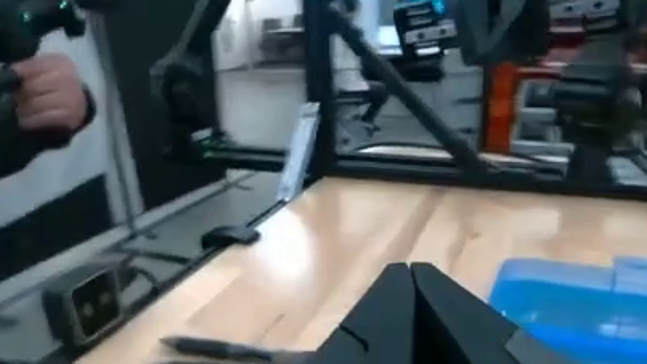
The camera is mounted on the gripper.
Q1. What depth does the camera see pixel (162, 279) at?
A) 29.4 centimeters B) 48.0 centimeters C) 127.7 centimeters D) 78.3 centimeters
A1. B)

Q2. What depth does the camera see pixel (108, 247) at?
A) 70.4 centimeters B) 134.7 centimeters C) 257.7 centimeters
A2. C)

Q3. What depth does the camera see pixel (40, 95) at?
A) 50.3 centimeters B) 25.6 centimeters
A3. A)

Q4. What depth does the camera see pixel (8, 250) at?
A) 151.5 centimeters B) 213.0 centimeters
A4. B)

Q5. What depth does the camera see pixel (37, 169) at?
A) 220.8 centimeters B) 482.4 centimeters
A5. A)

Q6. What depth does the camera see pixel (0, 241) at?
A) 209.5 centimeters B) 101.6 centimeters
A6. A)

